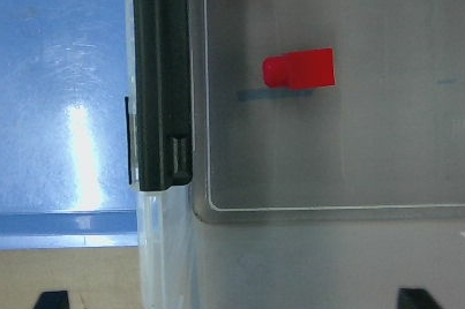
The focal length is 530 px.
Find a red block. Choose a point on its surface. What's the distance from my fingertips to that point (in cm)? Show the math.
Where the fingertips would meet: at (236, 294), depth: about 16.0 cm
Red block: at (299, 70), depth: about 44.2 cm
Forward = object depth - fingertip depth = 44.2 - 16.0 = 28.2 cm
Right of the fingertips: about 7.3 cm
Down from the fingertips: about -8.2 cm
Straight-line distance = sqrt(forward^2 + right^2 + down^2) = sqrt(28.2^2 + 7.3^2 + (-8.2)^2) = 30.3 cm
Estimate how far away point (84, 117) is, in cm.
48.6
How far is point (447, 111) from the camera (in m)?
0.48
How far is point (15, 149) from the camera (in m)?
0.49
